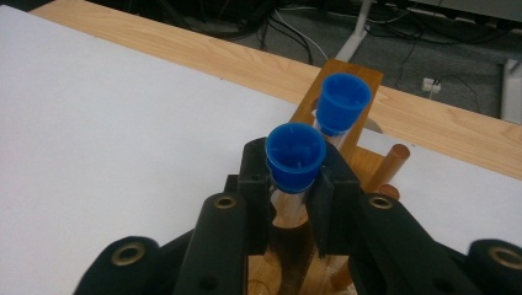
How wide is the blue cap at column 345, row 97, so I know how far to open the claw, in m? A grasp on the blue cap at column 345, row 97 requires a jaw opening of about 0.014 metres.
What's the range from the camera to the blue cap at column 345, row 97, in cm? From where the picture was taken, the blue cap at column 345, row 97 is about 9.0 centimetres away.
